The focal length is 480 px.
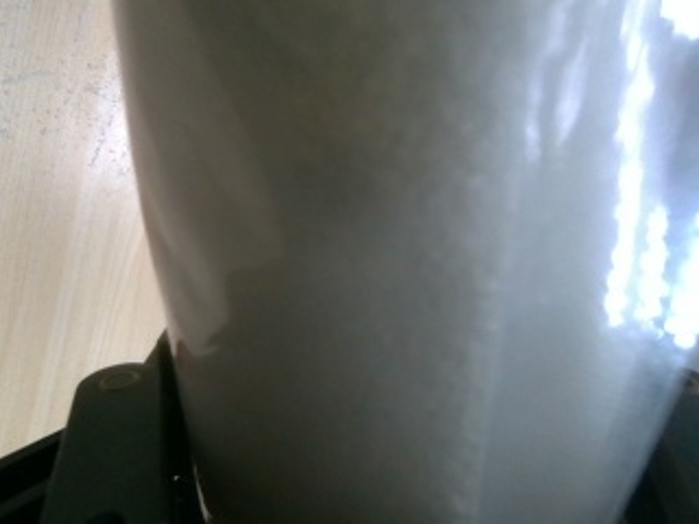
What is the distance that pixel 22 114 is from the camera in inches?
6.80

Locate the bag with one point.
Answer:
(407, 219)

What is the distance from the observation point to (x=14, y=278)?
18.8 centimetres

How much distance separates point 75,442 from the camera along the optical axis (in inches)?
2.38

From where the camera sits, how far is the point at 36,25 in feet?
0.55

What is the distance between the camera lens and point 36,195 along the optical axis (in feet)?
0.62

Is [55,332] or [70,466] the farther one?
[55,332]

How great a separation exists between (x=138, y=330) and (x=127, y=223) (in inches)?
3.19

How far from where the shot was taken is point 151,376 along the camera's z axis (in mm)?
76

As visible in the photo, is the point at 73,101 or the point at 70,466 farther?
the point at 73,101

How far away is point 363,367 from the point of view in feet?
0.20

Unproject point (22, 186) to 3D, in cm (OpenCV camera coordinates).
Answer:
(-13.0, -3.0, 18.1)

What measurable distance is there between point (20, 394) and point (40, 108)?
129mm

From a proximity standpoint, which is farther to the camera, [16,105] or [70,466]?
[16,105]

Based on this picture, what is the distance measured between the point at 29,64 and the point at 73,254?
0.290 ft

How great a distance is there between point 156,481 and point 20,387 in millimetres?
202

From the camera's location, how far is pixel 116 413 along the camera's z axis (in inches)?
2.63

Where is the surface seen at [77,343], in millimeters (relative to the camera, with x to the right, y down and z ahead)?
(-144, 43, 242)
